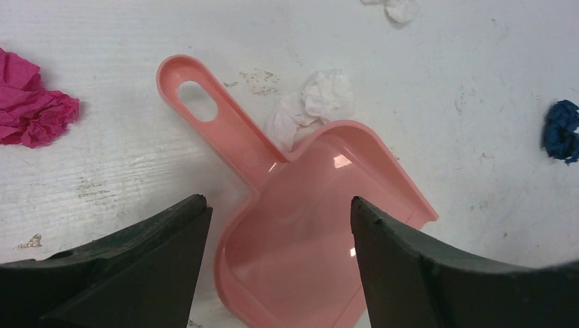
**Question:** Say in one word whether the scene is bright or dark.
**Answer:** Bright

**Question:** Is the white paper wad at x=317, y=102 leftwards compared to the claw?
**Answer:** No.

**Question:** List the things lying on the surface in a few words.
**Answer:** Pink dustpan, crumpled wads, scattered crumbs

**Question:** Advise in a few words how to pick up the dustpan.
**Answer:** Grip its handle, keep it level

